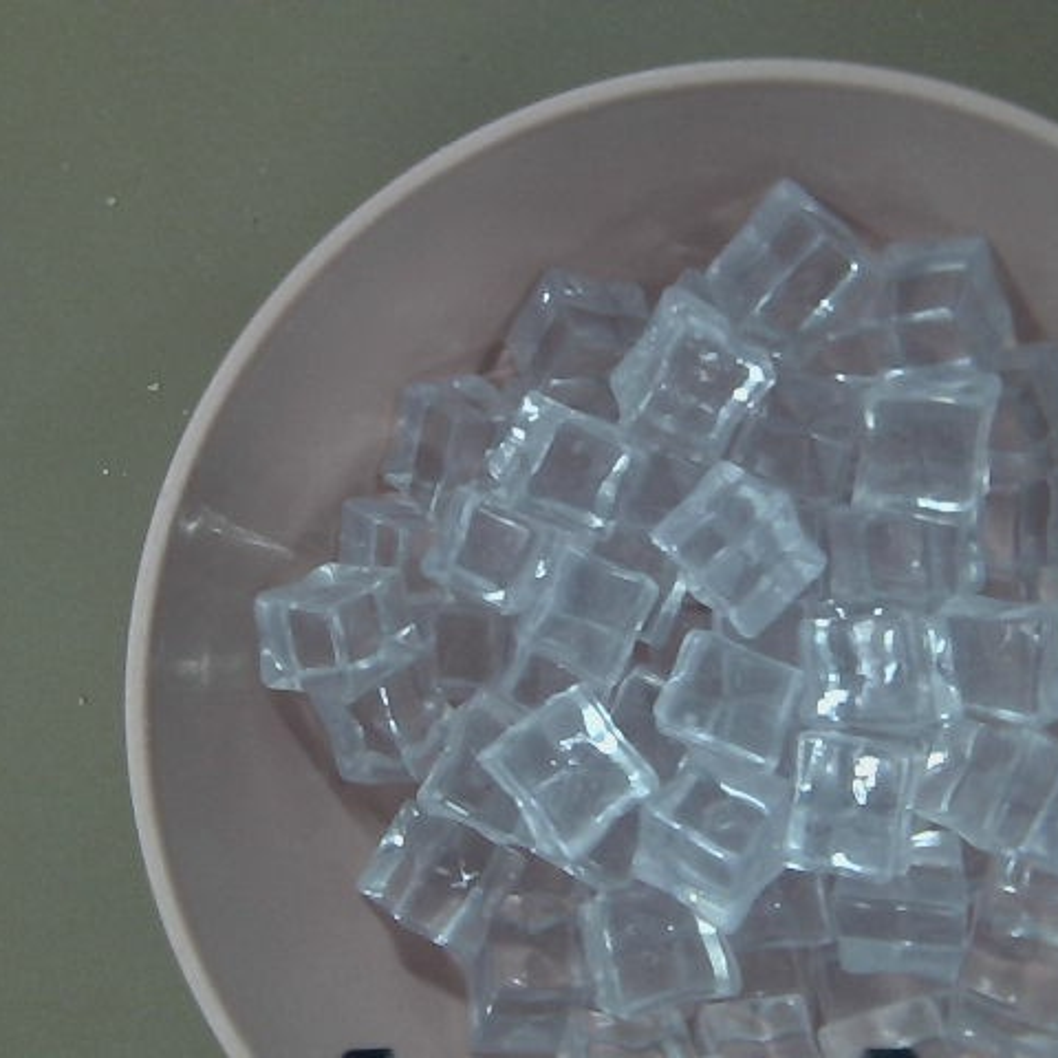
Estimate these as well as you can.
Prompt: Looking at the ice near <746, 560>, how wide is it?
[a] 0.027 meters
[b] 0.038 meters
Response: a

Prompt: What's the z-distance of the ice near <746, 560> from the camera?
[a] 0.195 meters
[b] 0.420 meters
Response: a

